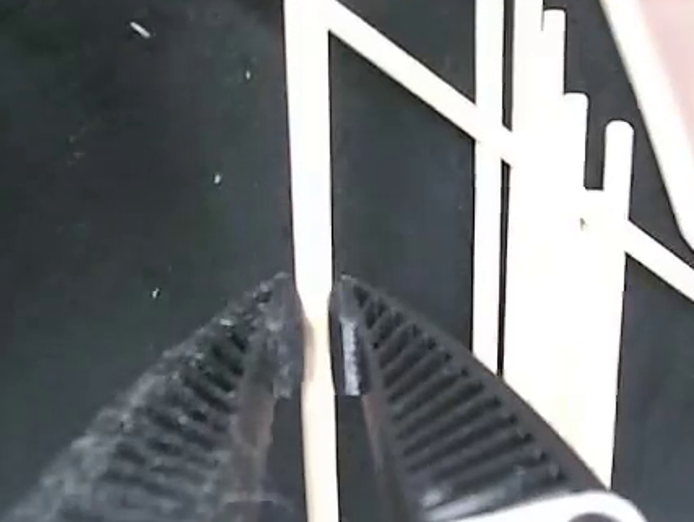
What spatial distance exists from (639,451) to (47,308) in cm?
14.5

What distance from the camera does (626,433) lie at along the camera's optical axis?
0.619ft

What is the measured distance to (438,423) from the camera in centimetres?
9.8

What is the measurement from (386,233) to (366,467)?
0.175 ft

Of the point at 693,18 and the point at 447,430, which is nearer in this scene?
the point at 447,430

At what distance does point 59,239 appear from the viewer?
15.0 cm

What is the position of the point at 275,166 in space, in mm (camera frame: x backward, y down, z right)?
(-157, -20, -15)

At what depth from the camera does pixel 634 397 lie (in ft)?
0.615

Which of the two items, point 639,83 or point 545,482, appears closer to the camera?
point 545,482

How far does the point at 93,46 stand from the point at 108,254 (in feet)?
0.137

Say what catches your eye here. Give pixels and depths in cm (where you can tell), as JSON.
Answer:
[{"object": "slanted chopstick", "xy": [410, 85], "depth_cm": 15.7}, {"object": "single held chopstick", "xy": [304, 67]}]

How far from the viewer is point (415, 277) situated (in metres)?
0.169

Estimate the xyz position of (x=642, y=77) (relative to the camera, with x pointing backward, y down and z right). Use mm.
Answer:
(-171, -44, 70)

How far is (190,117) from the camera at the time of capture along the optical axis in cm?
15.2

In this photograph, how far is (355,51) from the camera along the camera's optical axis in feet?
0.513

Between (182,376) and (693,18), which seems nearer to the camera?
(182,376)

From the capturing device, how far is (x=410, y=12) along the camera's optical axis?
6.20 inches

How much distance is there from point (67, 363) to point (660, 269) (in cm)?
13.9
